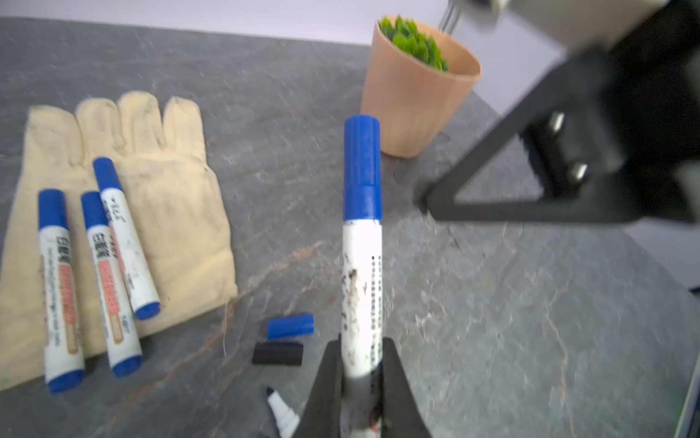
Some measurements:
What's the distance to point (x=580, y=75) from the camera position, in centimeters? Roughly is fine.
10cm

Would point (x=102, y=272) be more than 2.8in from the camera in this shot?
yes

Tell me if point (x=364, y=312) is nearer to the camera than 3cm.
no

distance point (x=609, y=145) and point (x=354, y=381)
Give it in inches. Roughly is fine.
5in

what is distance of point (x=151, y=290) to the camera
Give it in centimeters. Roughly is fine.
17cm

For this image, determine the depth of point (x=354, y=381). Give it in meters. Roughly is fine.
0.07m

